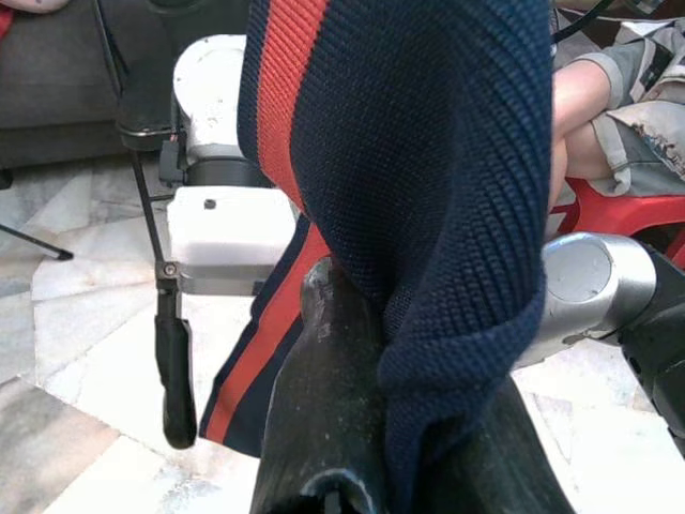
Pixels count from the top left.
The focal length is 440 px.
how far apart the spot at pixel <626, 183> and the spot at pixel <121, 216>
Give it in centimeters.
128.1 cm.
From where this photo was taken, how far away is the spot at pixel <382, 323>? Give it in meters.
0.068 m.
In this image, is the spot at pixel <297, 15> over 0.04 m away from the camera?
Yes.
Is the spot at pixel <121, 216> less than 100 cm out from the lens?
No.
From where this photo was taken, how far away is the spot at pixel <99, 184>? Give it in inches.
53.8 in.
